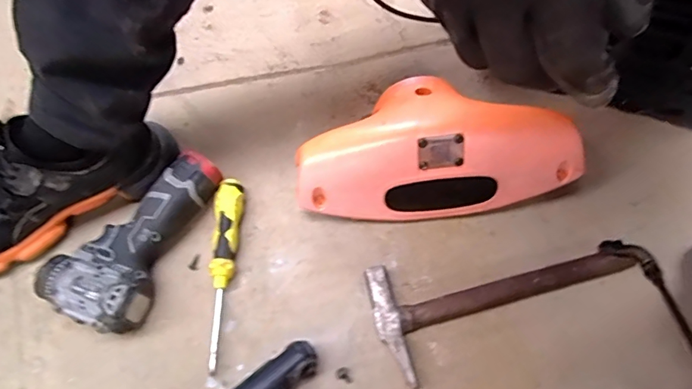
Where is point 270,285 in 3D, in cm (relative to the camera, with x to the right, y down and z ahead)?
(-8.2, 9.8, 51.1)

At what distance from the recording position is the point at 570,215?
0.540 meters

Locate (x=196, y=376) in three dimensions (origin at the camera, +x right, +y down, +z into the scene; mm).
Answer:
(-149, 181, 473)

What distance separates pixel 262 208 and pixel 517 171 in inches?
11.09

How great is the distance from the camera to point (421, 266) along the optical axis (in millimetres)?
514

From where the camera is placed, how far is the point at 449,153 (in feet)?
1.558

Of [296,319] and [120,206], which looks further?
[120,206]

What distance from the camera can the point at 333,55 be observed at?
637 millimetres

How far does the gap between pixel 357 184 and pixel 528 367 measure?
0.817ft

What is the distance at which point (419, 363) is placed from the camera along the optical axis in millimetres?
476

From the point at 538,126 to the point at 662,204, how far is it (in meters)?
0.202

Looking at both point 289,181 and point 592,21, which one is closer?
point 592,21

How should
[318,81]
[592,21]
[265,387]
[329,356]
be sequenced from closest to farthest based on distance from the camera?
[592,21] < [265,387] < [329,356] < [318,81]

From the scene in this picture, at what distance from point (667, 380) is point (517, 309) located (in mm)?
149

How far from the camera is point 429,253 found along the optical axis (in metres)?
0.521

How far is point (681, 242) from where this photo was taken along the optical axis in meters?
0.528

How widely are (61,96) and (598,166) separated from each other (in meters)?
0.561

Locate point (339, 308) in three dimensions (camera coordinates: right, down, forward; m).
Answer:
(-0.007, 0.121, 0.499)

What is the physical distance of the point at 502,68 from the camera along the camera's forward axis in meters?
0.213

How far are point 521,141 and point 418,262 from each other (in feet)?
0.544

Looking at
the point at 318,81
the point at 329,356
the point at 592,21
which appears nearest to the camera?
the point at 592,21

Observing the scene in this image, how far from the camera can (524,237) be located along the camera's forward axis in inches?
20.87
